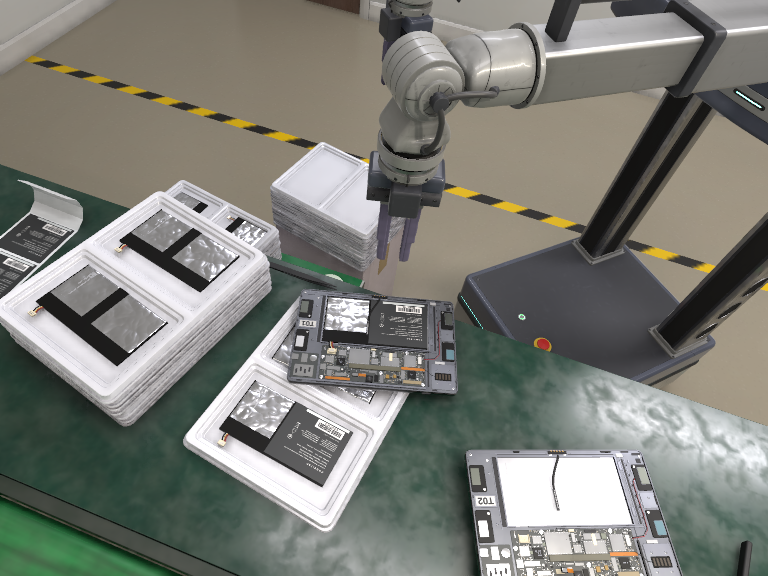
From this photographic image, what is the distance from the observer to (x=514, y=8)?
261.3cm

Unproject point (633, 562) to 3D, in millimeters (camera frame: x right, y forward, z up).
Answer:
(292, 612, -321)

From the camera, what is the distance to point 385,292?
1624 millimetres

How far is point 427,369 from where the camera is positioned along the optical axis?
2.468 feet

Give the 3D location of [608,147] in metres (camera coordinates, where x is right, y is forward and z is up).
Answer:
(1.031, 2.404, 0.645)

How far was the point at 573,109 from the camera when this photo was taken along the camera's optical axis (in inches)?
100.88

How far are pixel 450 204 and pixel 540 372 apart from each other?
136.7 cm

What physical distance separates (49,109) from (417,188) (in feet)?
7.45

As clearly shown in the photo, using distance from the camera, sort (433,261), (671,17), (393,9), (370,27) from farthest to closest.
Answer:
(370,27) > (433,261) > (393,9) > (671,17)

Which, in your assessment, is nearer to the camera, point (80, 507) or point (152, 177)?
point (80, 507)

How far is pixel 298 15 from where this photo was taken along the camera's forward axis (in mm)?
2849

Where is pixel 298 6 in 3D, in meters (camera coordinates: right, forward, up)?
(-0.475, 2.908, 1.564)

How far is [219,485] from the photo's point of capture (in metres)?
0.65

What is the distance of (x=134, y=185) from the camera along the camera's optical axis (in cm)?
196.9

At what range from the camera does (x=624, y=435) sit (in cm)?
73.9

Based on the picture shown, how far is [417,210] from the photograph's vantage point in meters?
0.55

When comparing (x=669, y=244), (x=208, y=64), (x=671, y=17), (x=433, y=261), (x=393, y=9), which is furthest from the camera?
(x=208, y=64)

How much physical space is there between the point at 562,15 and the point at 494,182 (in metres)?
1.75

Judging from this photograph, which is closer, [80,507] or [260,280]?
[80,507]

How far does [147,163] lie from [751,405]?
2292mm

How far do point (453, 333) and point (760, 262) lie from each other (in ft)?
2.61

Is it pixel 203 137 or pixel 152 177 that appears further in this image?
pixel 203 137

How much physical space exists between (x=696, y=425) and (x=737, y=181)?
2062 mm
